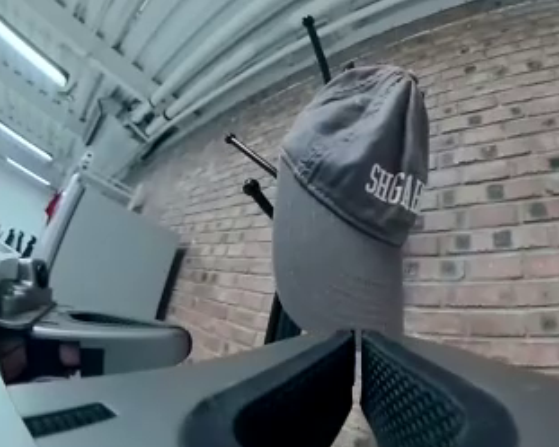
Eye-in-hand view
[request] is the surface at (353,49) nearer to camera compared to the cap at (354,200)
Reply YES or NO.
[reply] NO
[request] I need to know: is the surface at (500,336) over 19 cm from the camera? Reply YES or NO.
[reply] YES
